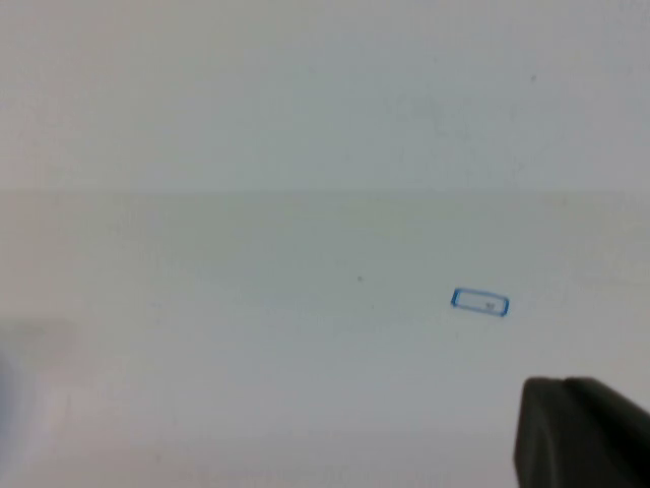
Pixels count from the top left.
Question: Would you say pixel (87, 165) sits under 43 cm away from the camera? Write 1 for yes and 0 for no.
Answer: 0

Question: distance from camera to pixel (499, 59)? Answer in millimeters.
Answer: 524 mm, roughly.

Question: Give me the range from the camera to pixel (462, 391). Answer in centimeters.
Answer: Approximately 34.3 cm.

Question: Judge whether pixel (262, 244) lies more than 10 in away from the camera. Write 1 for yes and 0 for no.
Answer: 1

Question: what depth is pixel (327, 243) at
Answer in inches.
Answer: It's roughly 19.1 in from the lens.

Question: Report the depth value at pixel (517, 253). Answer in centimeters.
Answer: 46.4 cm or so.

